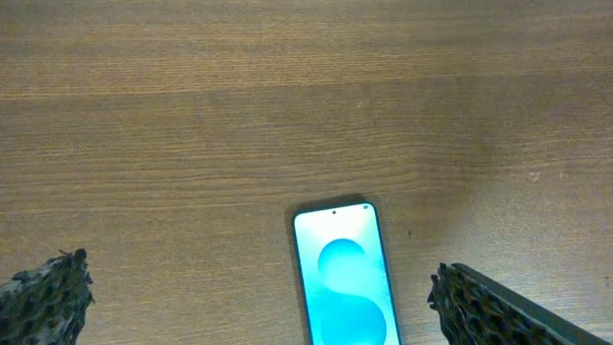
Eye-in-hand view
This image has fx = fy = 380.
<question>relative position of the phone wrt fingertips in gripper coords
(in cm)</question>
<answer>right: 6.9, down: 18.7, forward: 15.6</answer>
